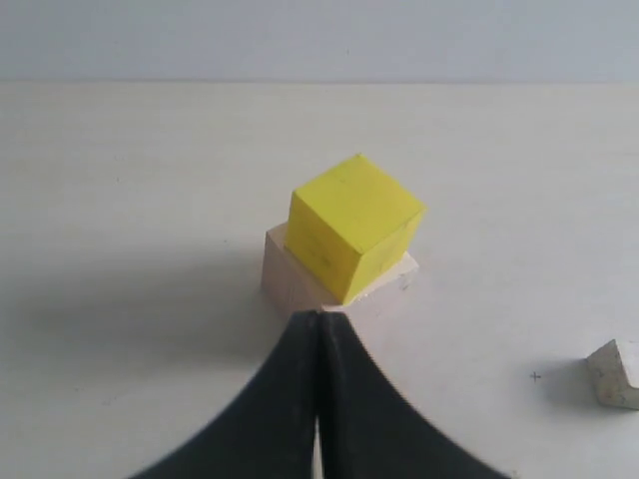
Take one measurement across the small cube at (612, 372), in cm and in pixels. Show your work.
Physical span ≈ 5.1 cm
Endpoints: (612, 339), (612, 406)
Span in pixels = 406 - 339 = 67 px
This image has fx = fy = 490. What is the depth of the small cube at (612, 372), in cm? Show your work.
Distance from the camera = focal length · physical span / span in pixels = 490 · 5.1 / 67 = 37.3 cm
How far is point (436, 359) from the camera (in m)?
0.392
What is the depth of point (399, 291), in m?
0.372
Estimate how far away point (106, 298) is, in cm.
38.0
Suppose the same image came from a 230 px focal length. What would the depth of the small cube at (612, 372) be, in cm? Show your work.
Distance from the camera = focal length · physical span / span in pixels = 230 · 5.1 / 67 = 17.5 cm
